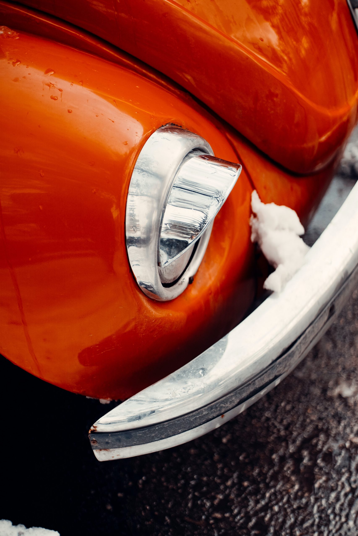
[INFO] range the spot at (308, 256) to the chrome trim ring at (183, 208) (inches): 10.3
[INFO] depth to the chrome trim ring at (183, 208) (inches): 29.5
[INFO] estimated depth of the spot at (308, 256) (inches): 36.3
[INFO] the spot at (74, 43) z-depth (inches): 32.7
[INFO] the spot at (234, 123) distance from viewpoint (inches): 36.1
